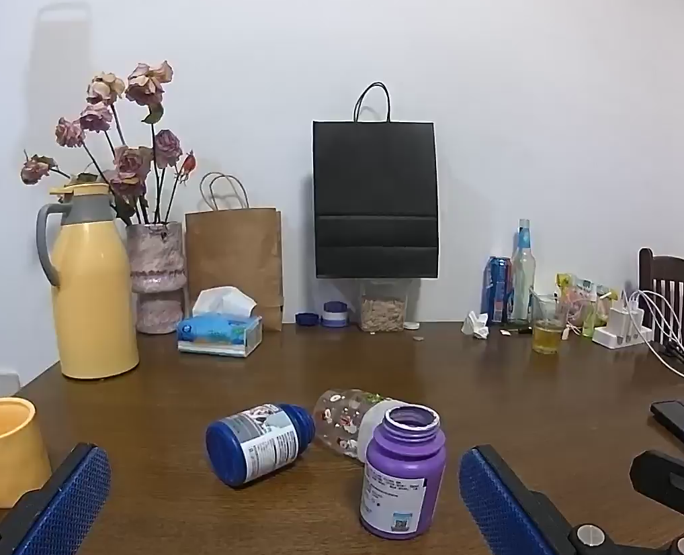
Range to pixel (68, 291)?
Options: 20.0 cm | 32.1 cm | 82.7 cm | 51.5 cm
51.5 cm
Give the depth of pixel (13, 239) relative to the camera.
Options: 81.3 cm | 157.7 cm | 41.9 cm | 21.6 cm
81.3 cm
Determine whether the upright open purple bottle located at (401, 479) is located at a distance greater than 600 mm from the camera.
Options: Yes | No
No
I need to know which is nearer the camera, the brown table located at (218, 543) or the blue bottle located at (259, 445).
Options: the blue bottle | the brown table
the brown table
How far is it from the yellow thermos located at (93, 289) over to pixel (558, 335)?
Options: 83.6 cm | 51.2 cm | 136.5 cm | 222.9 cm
83.6 cm
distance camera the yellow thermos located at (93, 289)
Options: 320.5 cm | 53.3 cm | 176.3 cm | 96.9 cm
53.3 cm
